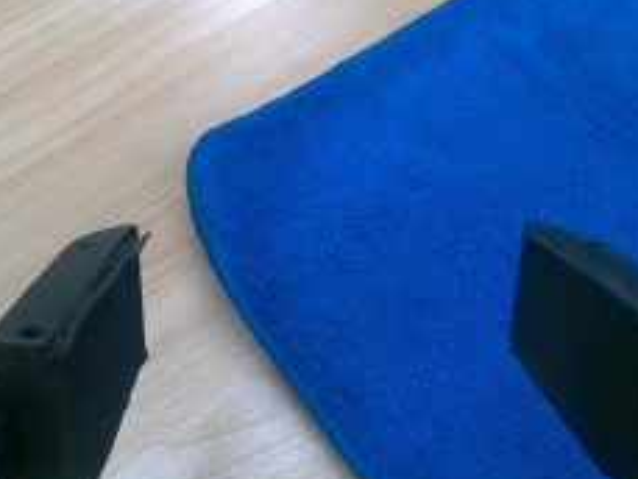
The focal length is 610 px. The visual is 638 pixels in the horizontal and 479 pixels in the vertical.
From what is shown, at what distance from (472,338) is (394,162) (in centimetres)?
6.2

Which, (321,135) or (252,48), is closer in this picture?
(321,135)

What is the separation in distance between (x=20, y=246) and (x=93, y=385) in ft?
0.404

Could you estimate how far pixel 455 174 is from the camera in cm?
20.1

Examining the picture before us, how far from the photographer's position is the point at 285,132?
198mm

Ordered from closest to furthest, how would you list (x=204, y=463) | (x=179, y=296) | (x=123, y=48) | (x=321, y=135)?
1. (x=204, y=463)
2. (x=179, y=296)
3. (x=321, y=135)
4. (x=123, y=48)

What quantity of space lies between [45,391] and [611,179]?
0.621 feet

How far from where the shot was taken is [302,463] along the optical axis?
15.7 centimetres

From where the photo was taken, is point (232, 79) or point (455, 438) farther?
point (232, 79)

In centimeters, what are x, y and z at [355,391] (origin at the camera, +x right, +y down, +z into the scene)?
(0.9, 4.1, 16.4)

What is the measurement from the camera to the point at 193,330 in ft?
0.563

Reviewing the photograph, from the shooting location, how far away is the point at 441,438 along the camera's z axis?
161 millimetres

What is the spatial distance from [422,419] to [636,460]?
0.287 feet

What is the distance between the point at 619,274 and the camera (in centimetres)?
8.7

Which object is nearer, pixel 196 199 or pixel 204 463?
pixel 204 463

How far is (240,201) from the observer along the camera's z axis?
0.596 ft

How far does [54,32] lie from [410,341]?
0.177m

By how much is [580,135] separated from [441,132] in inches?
1.85

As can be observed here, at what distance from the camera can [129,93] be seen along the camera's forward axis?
0.698ft

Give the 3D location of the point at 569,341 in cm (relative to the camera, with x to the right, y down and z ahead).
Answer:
(3.7, 1.5, 9.2)

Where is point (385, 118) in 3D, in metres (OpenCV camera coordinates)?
(0.022, -0.042, 0.210)

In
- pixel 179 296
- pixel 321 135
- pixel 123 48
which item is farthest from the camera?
pixel 123 48

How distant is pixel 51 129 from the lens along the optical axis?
203 mm
